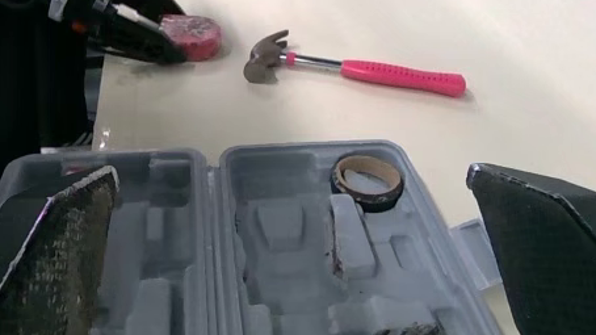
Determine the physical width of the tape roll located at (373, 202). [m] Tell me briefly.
The tape roll located at (373, 202) is roughly 0.042 meters across.
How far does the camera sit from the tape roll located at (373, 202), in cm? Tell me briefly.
The distance from the camera to the tape roll located at (373, 202) is 29.5 centimeters.
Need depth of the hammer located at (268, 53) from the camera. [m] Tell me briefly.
The estimated depth of the hammer located at (268, 53) from the camera is 0.436 meters.
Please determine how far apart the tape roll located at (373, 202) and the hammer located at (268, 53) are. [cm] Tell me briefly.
The tape roll located at (373, 202) and the hammer located at (268, 53) are 18.8 centimeters apart.
